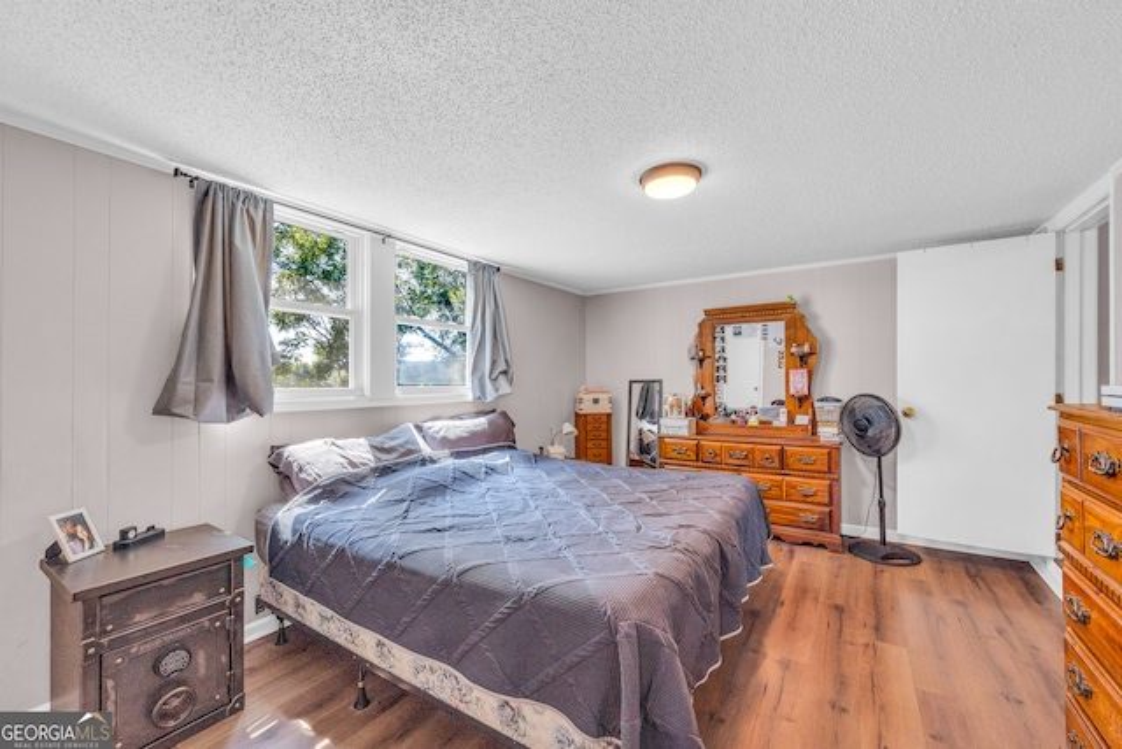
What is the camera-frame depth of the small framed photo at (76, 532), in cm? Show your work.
Opposite edges: (68, 510), (85, 557)
Physical span across the line of sight ≈ 19.3 cm
Span in pixels = √((85 − 68)² + (557 − 510)²) = 50 px
Focal length ≈ 450 px
Depth = focal length × physical span ÷ span in pixels = 450 × 19.3 ÷ 50 = 173.7 cm
